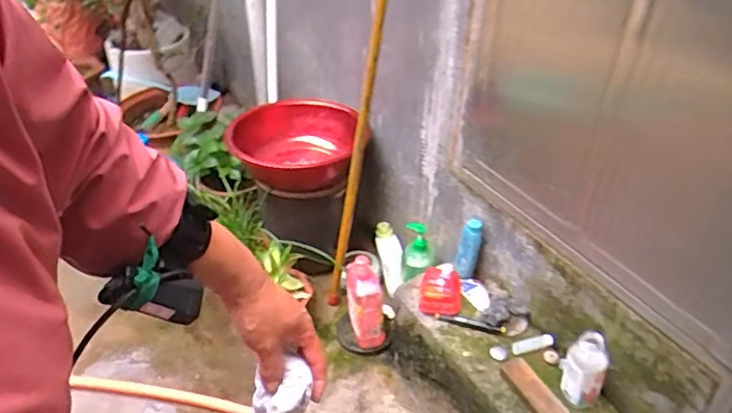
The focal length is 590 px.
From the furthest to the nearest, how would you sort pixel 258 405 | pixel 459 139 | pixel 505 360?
pixel 459 139 → pixel 505 360 → pixel 258 405

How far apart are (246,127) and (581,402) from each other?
131.4 centimetres

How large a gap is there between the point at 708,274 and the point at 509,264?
18.63 inches

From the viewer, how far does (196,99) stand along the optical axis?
2.16 m

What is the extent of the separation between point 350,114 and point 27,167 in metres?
1.68

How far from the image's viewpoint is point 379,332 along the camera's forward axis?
63.96 inches

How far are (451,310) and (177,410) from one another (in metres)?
0.74

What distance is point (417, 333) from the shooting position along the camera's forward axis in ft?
4.75

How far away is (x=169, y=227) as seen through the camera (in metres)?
0.47

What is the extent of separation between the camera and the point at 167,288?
47.1 centimetres

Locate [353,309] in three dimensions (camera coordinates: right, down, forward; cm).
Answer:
(-3.5, 28.1, 161.2)

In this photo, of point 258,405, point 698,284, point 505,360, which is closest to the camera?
point 258,405

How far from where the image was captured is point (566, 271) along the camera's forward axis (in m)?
1.26

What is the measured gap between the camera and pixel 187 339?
1.73 meters

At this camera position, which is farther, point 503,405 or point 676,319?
point 503,405

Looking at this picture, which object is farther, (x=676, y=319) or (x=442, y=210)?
(x=442, y=210)

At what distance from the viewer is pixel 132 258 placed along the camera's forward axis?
462mm

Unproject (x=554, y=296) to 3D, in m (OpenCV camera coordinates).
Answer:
(0.417, 0.199, 1.311)

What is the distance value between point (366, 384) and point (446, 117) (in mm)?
743

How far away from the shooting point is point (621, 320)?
1.16 metres

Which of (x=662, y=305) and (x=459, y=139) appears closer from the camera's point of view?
(x=662, y=305)

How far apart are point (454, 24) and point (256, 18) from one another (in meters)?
1.07

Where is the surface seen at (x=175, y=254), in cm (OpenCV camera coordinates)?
(-15.8, 4.0, 49.1)
